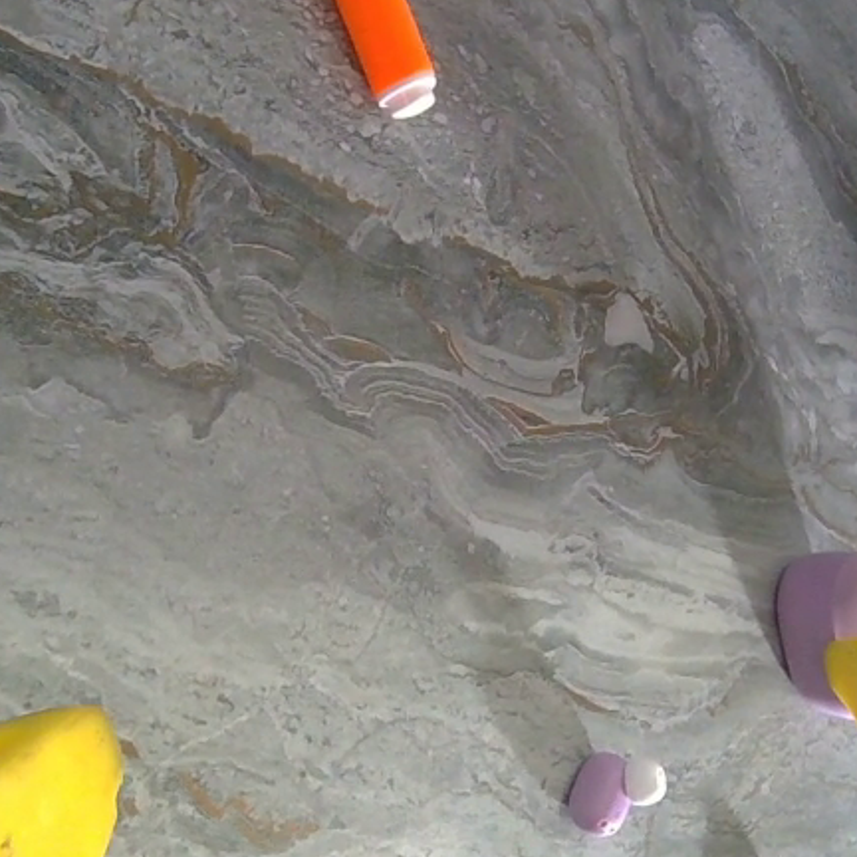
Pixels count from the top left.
**With the camera held level facing north, which way from centre lies the pink earbud located at (600, 792), west or east?
A) west
B) east**
B

**If a curtain were drawn across the photo starting from the right edge, would the pink earbud located at (600, 792) be hidden before the centre is?
A) yes
B) no**
A

